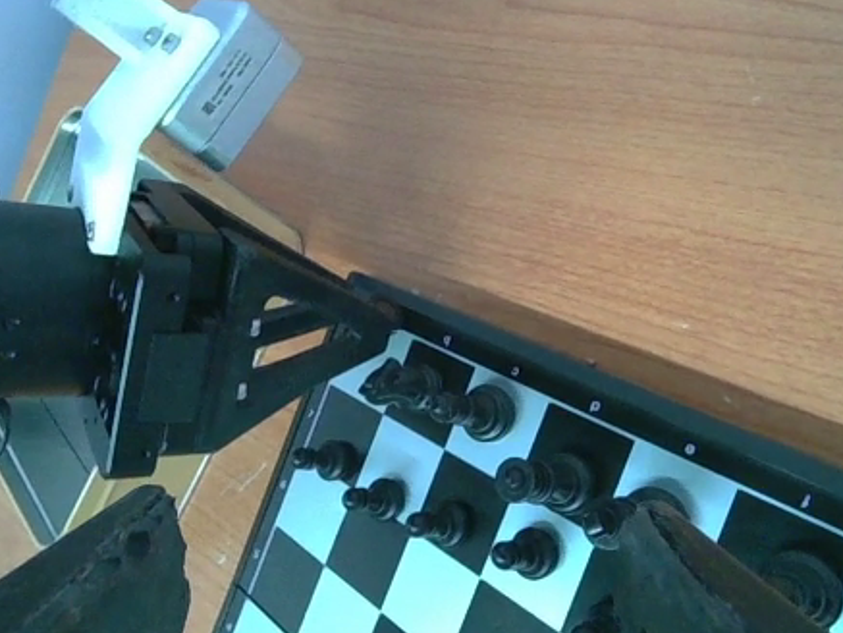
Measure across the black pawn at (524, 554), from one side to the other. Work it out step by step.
Actual size ≈ 1.5 cm
Edge pixels: (518, 573), (535, 528)
Size in the image = sqrt((535 - 518)^2 + (573 - 528)^2) = 48 px
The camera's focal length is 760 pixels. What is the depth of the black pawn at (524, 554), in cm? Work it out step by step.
Distance from the camera = focal length * actual size / size in the image = 760 * 1.5 / 48 = 23.8 cm
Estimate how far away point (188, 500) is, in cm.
37.5
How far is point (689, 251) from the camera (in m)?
0.249
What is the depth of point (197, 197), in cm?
26.0
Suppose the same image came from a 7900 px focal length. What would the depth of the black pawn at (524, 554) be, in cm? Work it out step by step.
Distance from the camera = focal length * actual size / size in the image = 7900 * 1.5 / 48 = 246.9 cm
